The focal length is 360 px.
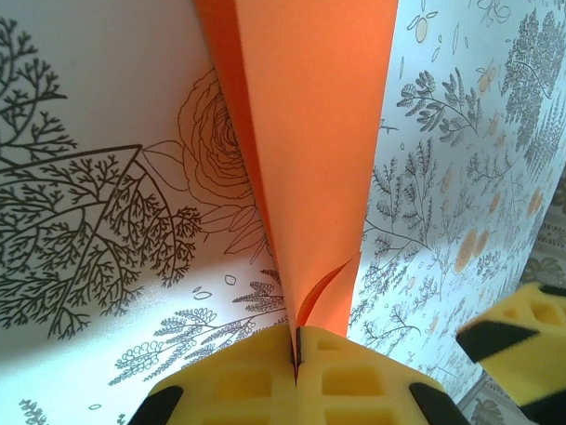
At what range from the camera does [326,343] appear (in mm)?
80

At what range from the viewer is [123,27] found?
0.073 metres

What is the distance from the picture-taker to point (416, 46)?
0.150 meters

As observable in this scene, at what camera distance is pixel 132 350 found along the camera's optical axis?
0.325 ft

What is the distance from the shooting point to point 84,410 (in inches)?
3.72

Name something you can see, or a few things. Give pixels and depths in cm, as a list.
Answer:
- folded paper [313, 146]: 12.0 cm

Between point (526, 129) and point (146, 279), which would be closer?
point (146, 279)

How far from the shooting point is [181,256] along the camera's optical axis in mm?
101

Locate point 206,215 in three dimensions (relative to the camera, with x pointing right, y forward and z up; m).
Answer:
(-0.021, 0.102, -0.001)

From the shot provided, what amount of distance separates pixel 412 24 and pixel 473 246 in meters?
0.227

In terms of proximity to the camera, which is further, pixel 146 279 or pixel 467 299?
pixel 467 299

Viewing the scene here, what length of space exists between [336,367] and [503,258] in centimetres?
42.8

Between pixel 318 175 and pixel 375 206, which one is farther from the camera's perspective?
pixel 375 206

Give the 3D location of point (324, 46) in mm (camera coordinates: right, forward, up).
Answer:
(13, 110, 50)

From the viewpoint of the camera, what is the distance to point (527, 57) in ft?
0.827

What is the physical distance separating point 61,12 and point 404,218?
0.171 metres

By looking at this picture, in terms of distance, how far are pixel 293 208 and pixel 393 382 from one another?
0.069 m

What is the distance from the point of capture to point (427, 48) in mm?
156
